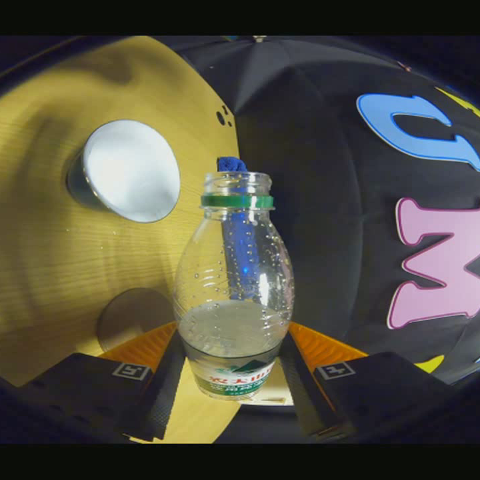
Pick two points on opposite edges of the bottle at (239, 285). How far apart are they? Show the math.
Actual size ≈ 6.1 cm
Edge pixels: (175, 285), (293, 285)
Apparent size = 293 − 175 = 118 px
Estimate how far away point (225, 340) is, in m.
0.094
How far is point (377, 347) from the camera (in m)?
0.349
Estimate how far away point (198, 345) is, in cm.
9.9
